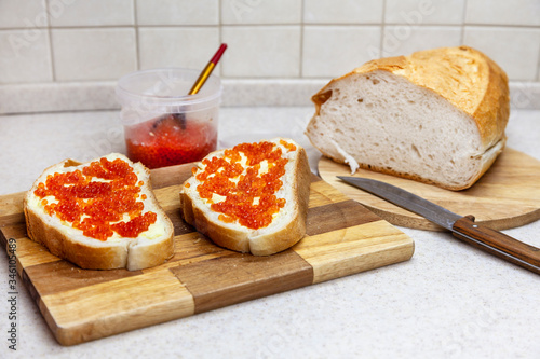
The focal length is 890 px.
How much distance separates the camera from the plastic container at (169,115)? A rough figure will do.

79 cm.

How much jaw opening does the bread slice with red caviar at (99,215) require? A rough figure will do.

11 cm.

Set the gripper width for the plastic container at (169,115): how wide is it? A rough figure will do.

9 cm.

